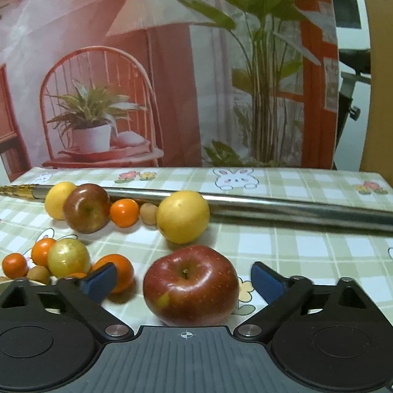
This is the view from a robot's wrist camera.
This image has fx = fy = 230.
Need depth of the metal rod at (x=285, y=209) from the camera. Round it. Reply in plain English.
The metal rod at (x=285, y=209) has a depth from the camera of 0.25 meters.
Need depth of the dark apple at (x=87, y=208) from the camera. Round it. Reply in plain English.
The dark apple at (x=87, y=208) has a depth from the camera of 0.25 meters.
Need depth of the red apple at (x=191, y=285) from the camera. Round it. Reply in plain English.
The red apple at (x=191, y=285) has a depth from the camera of 0.13 meters.
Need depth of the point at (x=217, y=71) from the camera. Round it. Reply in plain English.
The point at (x=217, y=71) has a depth from the camera of 0.51 meters.
